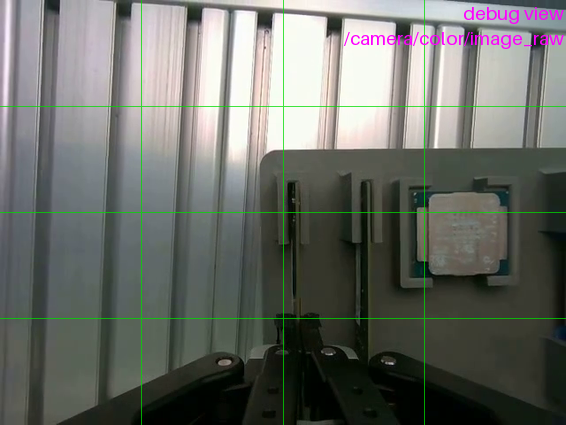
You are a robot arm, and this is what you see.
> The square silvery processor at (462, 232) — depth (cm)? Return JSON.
{"result_cm": 18.0}
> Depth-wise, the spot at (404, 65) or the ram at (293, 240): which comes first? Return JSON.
{"result": "ram at (293, 240)"}
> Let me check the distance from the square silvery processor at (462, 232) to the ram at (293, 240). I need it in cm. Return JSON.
{"result_cm": 8.8}
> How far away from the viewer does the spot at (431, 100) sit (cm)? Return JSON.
{"result_cm": 20.3}
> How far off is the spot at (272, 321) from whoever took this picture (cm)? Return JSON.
{"result_cm": 19.1}
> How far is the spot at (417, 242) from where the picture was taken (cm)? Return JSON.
{"result_cm": 18.0}
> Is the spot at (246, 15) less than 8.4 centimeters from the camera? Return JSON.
{"result": false}
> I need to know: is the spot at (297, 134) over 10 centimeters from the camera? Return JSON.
{"result": true}
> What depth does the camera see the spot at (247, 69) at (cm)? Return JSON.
{"result_cm": 20.0}
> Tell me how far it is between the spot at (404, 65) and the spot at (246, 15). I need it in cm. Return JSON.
{"result_cm": 9.6}
